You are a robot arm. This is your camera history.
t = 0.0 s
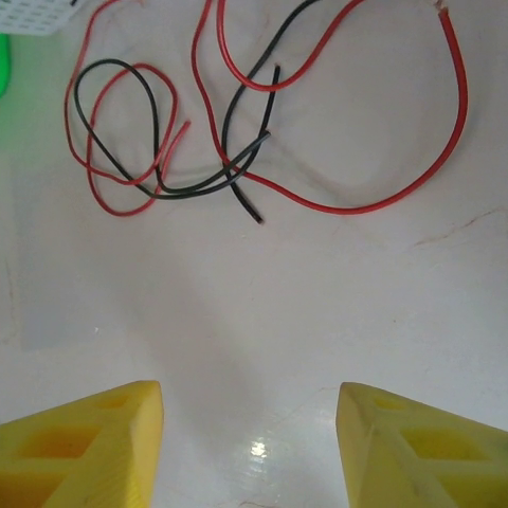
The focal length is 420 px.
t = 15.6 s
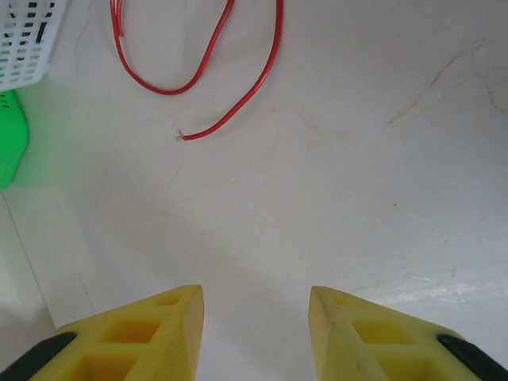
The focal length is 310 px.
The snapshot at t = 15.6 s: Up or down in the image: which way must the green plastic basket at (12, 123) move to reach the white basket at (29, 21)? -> Up.
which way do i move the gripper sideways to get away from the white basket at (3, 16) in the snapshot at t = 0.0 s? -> Right.
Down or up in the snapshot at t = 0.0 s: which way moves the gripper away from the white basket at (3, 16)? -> Down.
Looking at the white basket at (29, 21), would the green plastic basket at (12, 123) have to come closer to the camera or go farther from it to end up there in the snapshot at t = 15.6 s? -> Closer.
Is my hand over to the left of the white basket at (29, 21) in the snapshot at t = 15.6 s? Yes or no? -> No.
